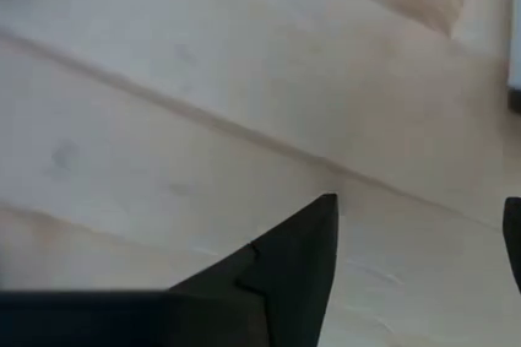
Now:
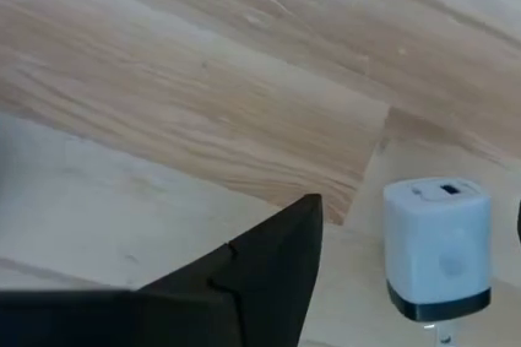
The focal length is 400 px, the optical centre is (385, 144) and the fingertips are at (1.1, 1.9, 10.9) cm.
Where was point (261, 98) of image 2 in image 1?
out of view
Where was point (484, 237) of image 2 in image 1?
out of view
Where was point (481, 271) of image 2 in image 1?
out of view
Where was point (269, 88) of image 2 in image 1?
out of view
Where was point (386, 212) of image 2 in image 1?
[517, 5]
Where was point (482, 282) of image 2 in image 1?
out of view
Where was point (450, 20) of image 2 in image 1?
out of view
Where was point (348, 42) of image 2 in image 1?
out of view
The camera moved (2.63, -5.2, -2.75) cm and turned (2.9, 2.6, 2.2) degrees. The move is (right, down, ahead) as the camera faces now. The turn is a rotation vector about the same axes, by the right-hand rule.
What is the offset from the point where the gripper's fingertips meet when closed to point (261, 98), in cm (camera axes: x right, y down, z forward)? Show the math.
Same point in image 1: out of view, so can't triangulate
Depth by eye: about 12.4 cm
Right of the camera = (x - centre x) * depth / focal length = (261 - 385) * 12.4 / 400 = -3.8 cm
Down from the camera = (y - centre y) * depth / focal length = (98 - 144) * 12.4 / 400 = -1.4 cm
From the fingertips = (right, down, depth) - fingertips = (-3.8, -1.4, 12.4) - (1.1, 1.9, 10.9) = (-4.9, -3.3, 1.5) cm
If I closed now, would that point be between the fingertips? no
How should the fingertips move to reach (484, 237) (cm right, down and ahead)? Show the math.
Same point in image 1: out of view, so can't triangulate
Depth by eye: about 11.0 cm
Right of the camera = (x - centre x) * depth / focal length = (484 - 385) * 11.0 / 400 = 2.7 cm
Down from the camera = (y - centre y) * depth / focal length = (237 - 144) * 11.0 / 400 = 2.6 cm
From the fingertips = (right, down, depth) - fingertips = (2.7, 2.6, 11.0) - (1.1, 1.9, 10.9) = (1.6, 0.7, 0.1) cm
If I closed now, would that point be between the fingertips? yes
